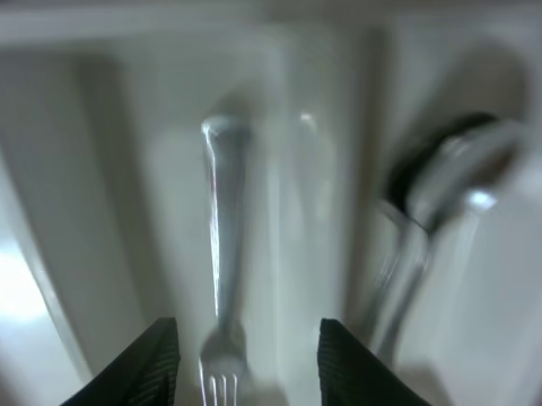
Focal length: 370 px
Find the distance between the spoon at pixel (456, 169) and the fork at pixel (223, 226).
Estimated: 10.9 centimetres.
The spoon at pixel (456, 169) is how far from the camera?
Estimated at 17.1 centimetres.
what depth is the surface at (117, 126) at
About 14.1 centimetres from the camera.
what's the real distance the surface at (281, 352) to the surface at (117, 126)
They're about 15.2 centimetres apart.
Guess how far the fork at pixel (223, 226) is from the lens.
It's about 16.9 centimetres away.
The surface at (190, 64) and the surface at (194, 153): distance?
Best guess: 3.6 centimetres.
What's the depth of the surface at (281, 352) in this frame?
It's 21.2 centimetres away.
